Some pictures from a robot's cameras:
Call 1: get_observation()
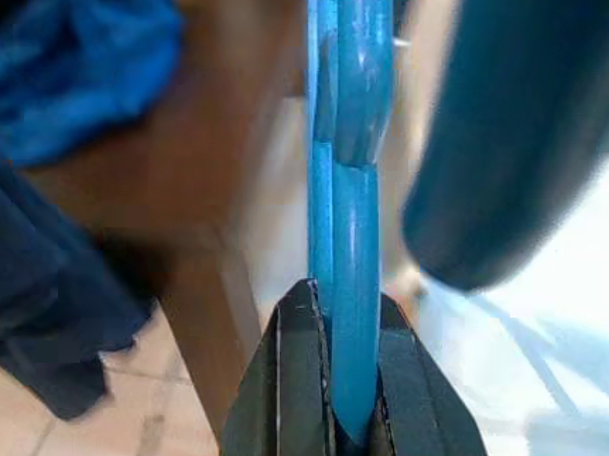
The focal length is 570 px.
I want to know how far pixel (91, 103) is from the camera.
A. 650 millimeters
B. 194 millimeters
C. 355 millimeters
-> C
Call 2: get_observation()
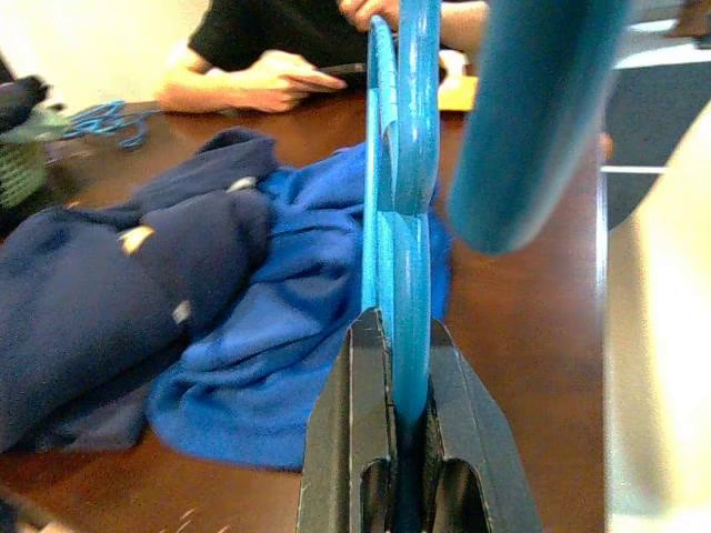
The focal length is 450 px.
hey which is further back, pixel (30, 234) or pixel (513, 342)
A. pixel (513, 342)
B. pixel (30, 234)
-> B
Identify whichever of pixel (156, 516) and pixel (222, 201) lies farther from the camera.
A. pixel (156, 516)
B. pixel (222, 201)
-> B
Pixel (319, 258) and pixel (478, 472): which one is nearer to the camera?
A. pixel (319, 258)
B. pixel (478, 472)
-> B
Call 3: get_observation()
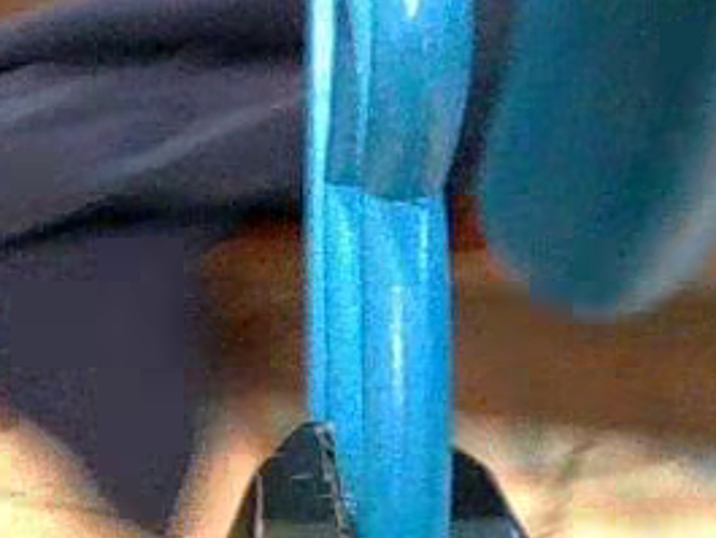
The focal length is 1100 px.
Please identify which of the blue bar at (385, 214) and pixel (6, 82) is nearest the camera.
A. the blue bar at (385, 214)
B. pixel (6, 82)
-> A
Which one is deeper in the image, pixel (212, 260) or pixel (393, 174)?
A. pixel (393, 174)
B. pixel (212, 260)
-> B
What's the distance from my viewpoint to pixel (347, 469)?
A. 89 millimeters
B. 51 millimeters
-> A
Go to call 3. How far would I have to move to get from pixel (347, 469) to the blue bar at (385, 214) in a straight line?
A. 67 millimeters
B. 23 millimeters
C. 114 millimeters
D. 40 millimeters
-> B
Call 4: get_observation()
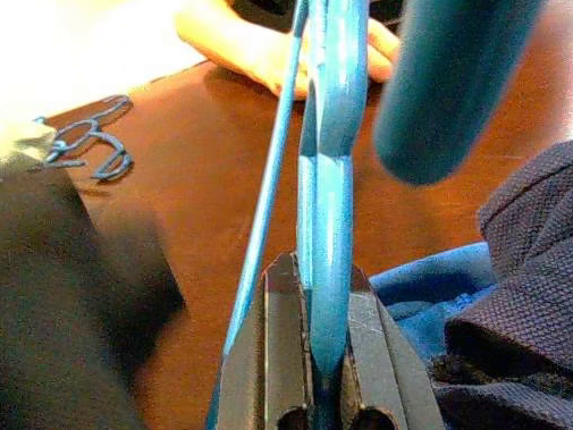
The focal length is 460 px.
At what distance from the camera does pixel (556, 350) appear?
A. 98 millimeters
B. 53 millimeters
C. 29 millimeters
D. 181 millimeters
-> A
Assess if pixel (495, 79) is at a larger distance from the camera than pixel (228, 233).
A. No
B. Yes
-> A
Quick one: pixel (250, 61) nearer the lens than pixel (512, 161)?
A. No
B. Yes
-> A
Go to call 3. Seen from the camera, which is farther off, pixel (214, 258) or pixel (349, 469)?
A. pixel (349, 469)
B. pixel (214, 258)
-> B
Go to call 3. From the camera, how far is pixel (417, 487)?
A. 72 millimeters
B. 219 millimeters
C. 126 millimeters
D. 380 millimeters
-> A
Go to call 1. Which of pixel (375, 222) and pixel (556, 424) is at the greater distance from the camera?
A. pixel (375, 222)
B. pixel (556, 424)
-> B
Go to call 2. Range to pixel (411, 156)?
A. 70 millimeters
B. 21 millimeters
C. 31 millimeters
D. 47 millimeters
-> A
